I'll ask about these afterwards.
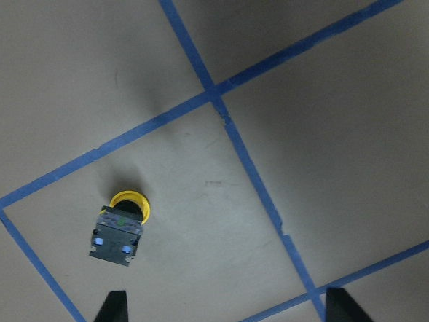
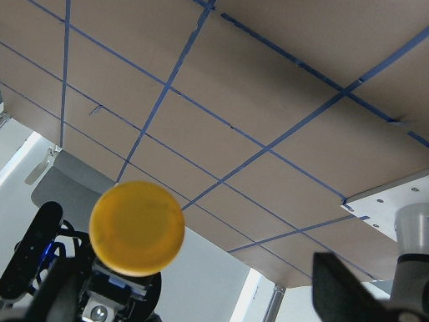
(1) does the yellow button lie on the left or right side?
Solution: left
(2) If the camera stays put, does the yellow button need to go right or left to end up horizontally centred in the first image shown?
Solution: right
